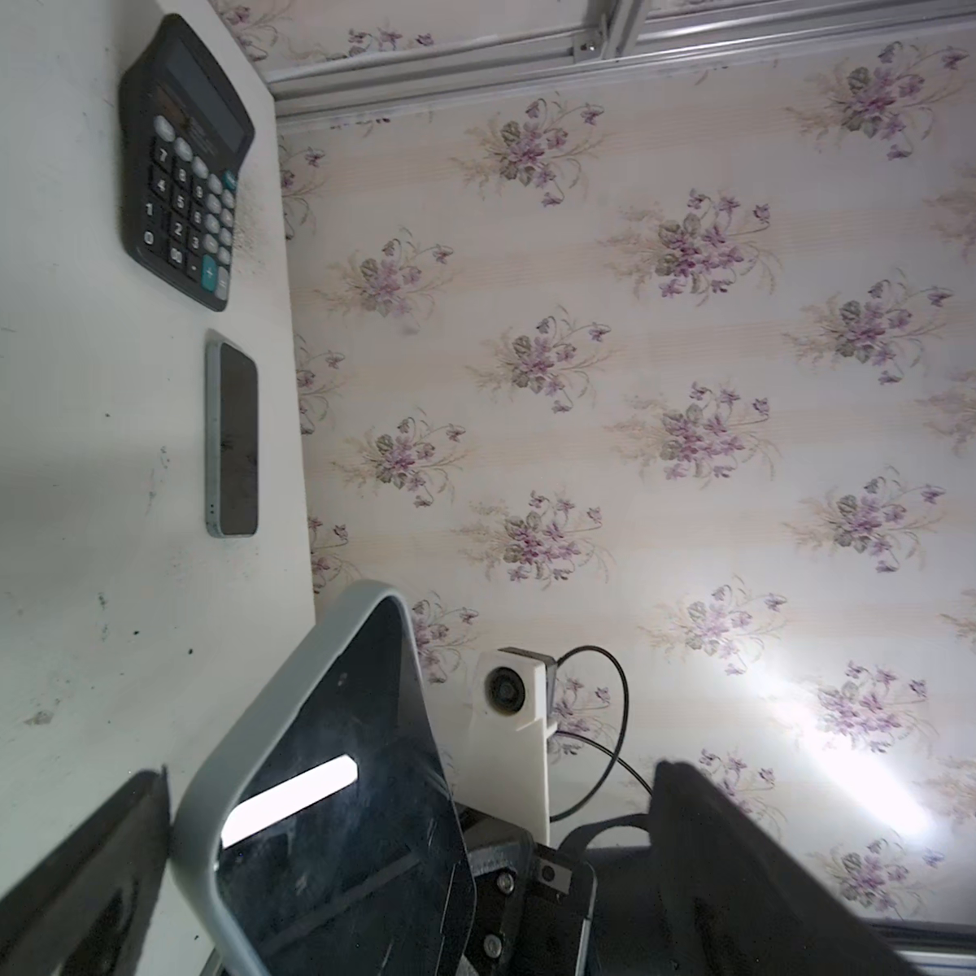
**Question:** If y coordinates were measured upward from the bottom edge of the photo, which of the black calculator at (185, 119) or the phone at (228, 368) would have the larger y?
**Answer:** the black calculator

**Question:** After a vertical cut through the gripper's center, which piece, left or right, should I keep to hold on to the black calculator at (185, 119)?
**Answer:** left

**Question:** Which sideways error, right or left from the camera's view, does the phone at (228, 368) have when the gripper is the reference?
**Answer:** left

